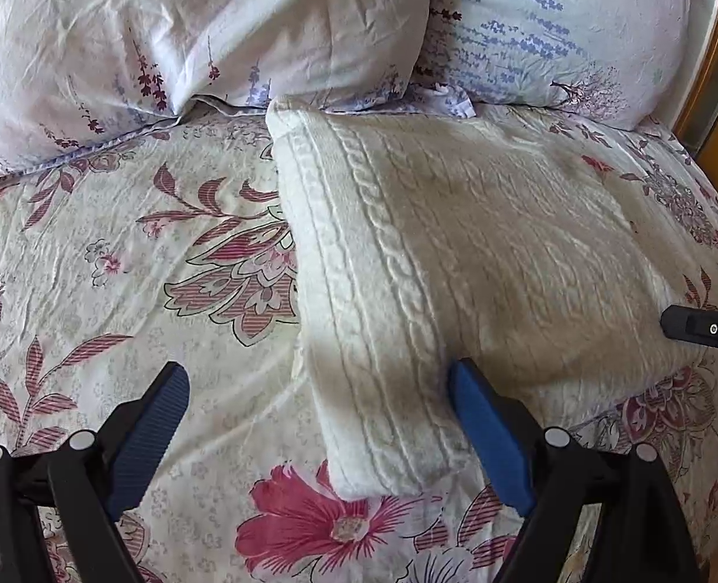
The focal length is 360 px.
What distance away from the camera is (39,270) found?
16.8 centimetres

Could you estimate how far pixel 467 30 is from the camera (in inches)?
9.90

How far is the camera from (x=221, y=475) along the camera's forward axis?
127mm

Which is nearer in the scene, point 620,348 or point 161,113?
point 620,348

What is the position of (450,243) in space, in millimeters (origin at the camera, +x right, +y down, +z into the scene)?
(35, -18, 133)

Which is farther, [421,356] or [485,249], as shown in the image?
[485,249]

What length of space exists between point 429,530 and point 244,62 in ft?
0.978

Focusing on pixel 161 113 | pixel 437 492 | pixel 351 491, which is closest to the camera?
pixel 351 491

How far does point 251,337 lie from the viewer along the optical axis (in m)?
0.162

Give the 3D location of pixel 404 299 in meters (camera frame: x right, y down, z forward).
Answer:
(0.015, 0.003, 0.117)

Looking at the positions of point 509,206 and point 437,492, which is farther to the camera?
point 509,206

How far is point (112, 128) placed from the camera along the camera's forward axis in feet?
0.722

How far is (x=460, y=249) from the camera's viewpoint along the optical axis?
13.2 cm

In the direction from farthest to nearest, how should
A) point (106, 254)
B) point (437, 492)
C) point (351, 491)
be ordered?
point (106, 254) > point (437, 492) > point (351, 491)

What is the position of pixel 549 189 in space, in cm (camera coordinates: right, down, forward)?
(10.9, -5.5, 17.8)

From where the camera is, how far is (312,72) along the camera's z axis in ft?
0.751

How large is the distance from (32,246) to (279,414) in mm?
220

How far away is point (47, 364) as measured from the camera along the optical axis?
138mm

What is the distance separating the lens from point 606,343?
0.132 metres

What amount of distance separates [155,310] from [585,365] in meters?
0.203

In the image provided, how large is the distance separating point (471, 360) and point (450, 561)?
0.298ft

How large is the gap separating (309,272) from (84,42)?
0.234 meters

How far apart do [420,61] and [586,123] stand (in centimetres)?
22.6
